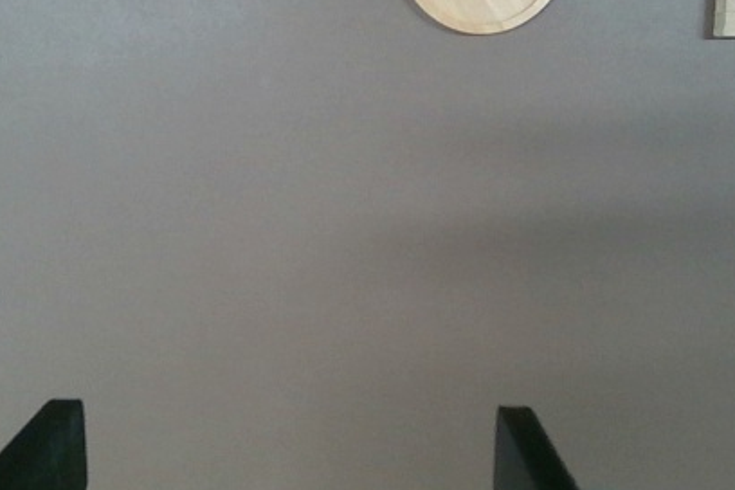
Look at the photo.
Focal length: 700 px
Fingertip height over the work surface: 445 millimeters.
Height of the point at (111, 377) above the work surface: 0 millimeters.
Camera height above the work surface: 597 millimeters.
